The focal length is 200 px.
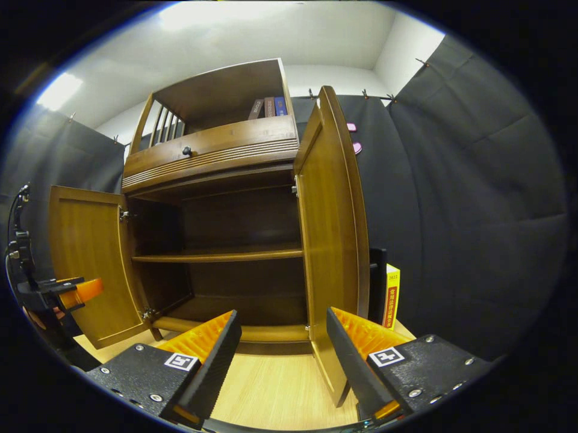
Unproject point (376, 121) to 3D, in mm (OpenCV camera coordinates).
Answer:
(556, -680, 993)

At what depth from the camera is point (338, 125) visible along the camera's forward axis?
0.155 metres

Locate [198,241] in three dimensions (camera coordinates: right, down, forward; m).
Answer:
(-0.411, 0.128, 0.799)

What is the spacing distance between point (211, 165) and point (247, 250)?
28.4 centimetres

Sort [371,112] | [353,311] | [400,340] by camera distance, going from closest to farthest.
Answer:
[400,340], [353,311], [371,112]

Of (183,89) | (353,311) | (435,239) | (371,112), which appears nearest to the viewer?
(353,311)

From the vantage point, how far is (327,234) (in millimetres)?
240

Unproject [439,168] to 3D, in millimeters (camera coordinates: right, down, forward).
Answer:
(789, -288, 752)

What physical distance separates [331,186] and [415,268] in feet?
3.360

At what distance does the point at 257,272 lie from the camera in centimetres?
78.4

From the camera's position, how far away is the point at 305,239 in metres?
0.419

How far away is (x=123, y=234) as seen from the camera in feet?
1.477

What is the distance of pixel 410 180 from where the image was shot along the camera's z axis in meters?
0.932

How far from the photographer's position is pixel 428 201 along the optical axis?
85.3cm

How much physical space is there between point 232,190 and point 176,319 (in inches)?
23.51

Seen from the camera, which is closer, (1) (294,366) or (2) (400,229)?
(1) (294,366)

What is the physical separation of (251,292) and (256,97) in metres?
1.049

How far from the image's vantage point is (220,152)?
18.30 inches

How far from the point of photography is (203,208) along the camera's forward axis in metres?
0.808

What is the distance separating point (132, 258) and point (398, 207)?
122.4 cm

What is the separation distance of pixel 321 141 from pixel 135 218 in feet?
2.162

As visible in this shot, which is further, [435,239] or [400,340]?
[435,239]

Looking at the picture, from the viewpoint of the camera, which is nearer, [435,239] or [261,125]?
[261,125]
